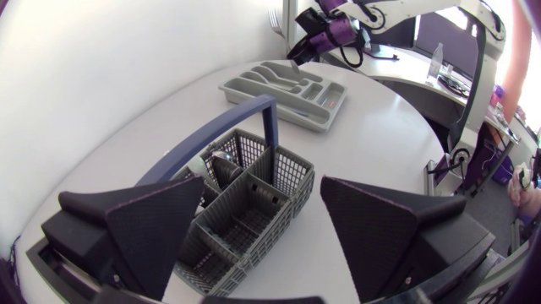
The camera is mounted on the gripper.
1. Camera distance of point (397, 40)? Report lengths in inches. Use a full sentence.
The distance from the camera to point (397, 40) is 39.7 inches.
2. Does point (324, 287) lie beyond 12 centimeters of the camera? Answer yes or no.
Yes
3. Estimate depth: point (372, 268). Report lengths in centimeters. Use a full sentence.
Point (372, 268) appears at a camera distance of 5.3 centimeters.
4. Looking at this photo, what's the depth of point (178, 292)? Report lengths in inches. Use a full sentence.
In this image, the depth of point (178, 292) is roughly 8.3 inches.
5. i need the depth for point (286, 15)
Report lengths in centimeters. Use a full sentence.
Relative to the camera, point (286, 15) sits at a depth of 79.7 centimeters.
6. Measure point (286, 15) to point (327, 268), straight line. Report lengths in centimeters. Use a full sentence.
Measured in 3D, the distance from point (286, 15) to point (327, 268) is 98.1 centimeters.
